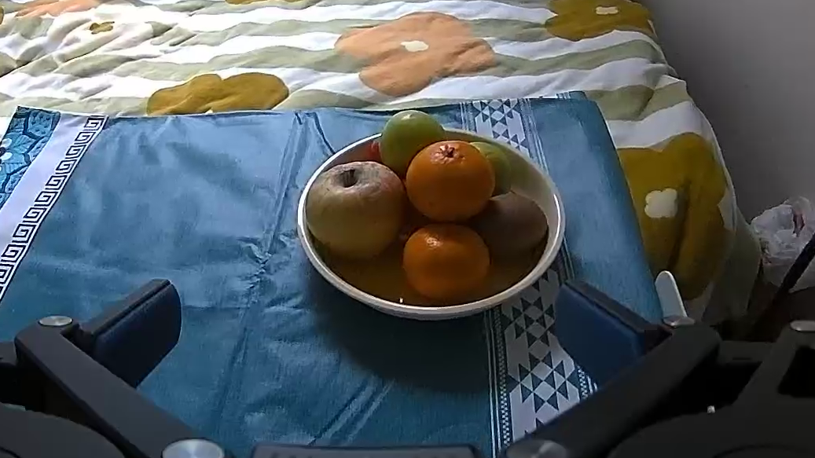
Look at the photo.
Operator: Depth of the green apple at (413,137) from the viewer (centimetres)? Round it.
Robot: 44 cm
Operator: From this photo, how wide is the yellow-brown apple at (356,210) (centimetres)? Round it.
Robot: 7 cm
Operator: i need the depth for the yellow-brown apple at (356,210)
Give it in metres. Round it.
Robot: 0.40 m
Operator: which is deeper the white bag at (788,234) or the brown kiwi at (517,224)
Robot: The white bag
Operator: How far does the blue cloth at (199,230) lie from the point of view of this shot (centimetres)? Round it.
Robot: 48 cm
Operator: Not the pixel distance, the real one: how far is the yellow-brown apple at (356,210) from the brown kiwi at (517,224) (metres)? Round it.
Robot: 0.12 m
